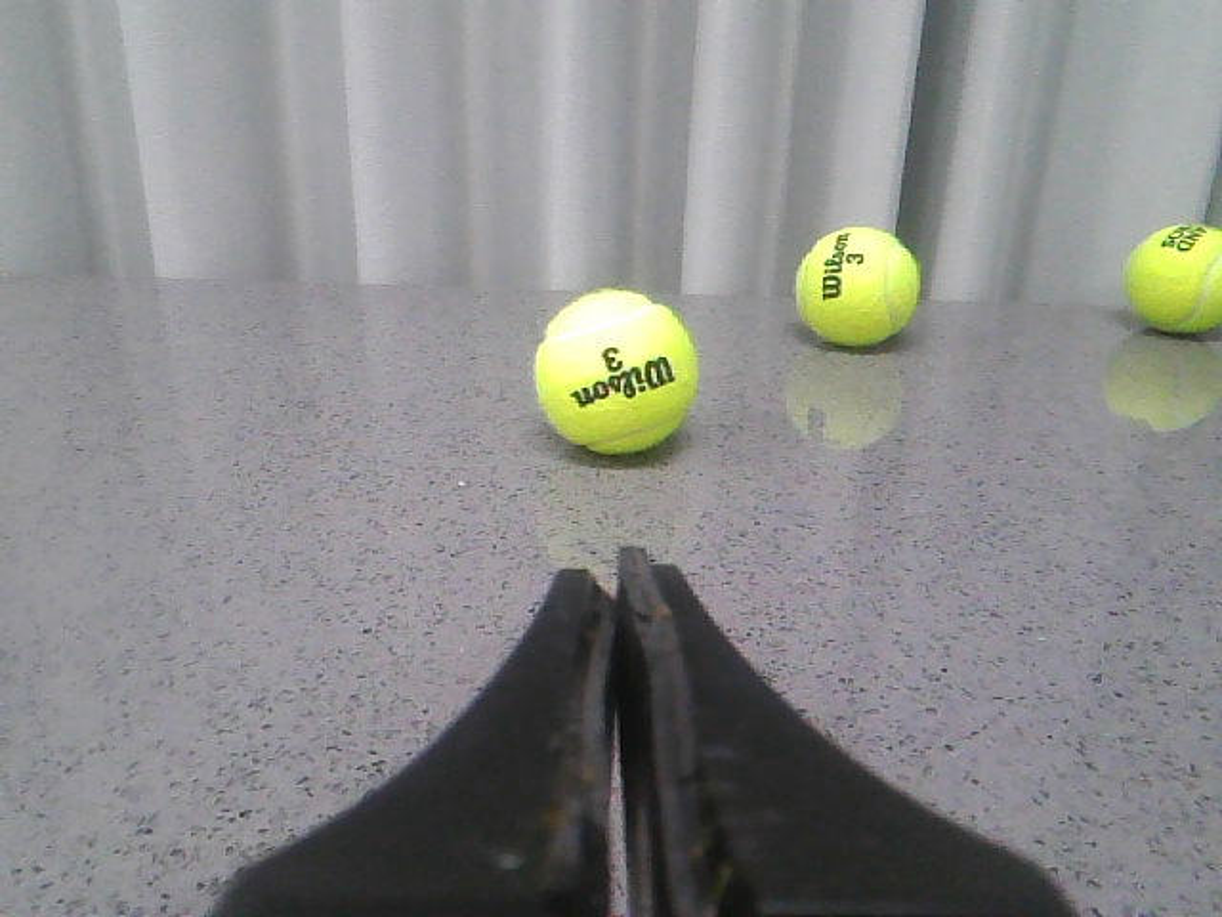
[INFO] width (the tennis ball @ (x=617, y=367)): 6.3 cm
[INFO] the tennis ball @ (x=617, y=367) z distance from camera: 36.3 cm
